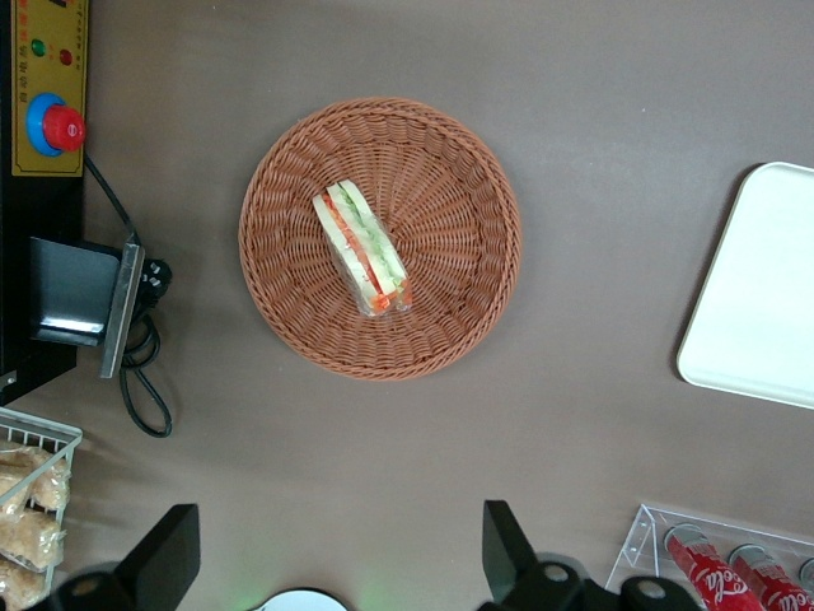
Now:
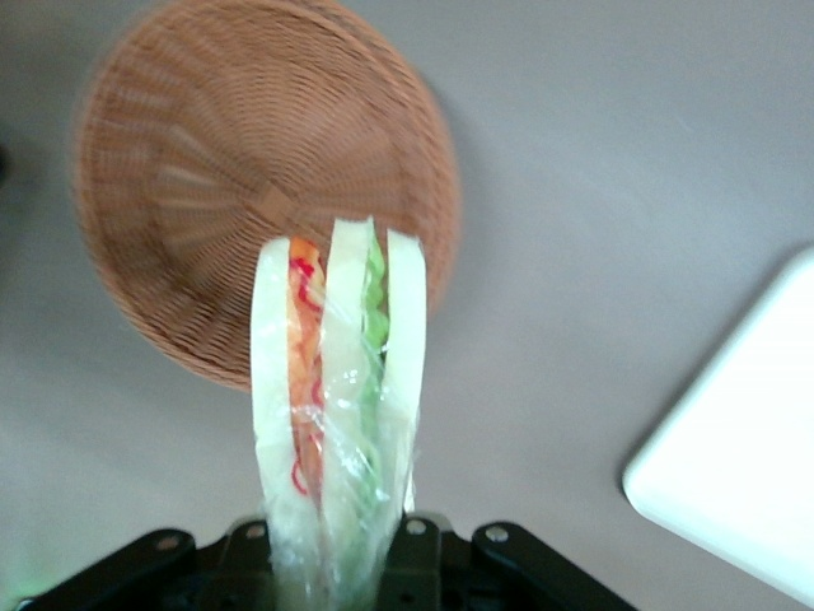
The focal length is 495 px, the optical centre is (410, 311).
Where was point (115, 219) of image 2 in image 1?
[272, 284]
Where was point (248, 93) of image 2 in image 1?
[344, 171]
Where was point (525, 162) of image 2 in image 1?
[546, 163]
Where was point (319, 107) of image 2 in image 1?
[397, 166]
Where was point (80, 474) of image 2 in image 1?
[267, 493]
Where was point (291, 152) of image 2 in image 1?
[384, 202]
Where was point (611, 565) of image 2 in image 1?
[686, 435]
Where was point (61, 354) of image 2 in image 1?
[235, 402]
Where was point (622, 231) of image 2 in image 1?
[624, 191]
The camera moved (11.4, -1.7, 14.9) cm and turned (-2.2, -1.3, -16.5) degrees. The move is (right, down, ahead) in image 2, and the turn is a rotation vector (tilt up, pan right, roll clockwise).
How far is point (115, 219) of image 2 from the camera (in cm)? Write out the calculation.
Match in image 1: (272, 284)
Lens distortion: small
Without the rotation = (272, 284) rotated by (2.2, 1.3, 16.5) degrees = (299, 229)
Shift in x = 299 - 115 = 184 px
Pixels from centre = 299 - 410 = -111 px
Depth = (focal length × move right - pixels from centre × move ahead) / shift = (495 × 11.4 - (-111) × 14.9) / 184 = (5643 - (-1653.9)) / 184 = 7296.9 / 184 = 39.7 cm
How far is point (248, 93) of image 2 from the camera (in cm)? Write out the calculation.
Match in image 1: (344, 171)
Lens distortion: small
Without the rotation = (344, 171) rotated by (2.2, 1.3, 16.5) degrees = (400, 139)
Shift in x = 400 - 248 = 152 px
Pixels from centre = 400 - 410 = -10 px
Depth = (focal length × move right - pixels from centre × move ahead) / shift = (495 × 11.4 - (-10) × 14.9) / 152 = (5643 - (-149)) / 152 = 5792 / 152 = 38.1 cm
